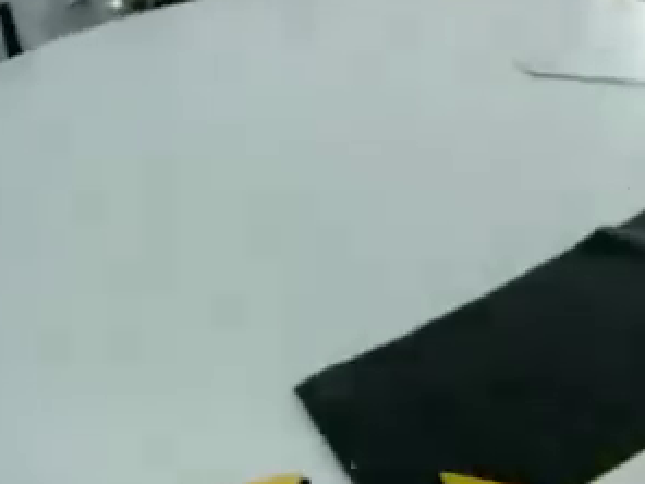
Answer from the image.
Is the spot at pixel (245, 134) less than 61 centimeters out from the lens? Yes
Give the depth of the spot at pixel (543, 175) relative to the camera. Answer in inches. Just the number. 10.9
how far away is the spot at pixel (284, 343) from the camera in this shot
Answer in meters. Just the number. 0.207
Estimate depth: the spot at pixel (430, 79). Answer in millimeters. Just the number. 405
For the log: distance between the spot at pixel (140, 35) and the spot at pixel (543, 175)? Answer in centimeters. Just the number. 70.4
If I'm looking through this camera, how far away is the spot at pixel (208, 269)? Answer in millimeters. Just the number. 253
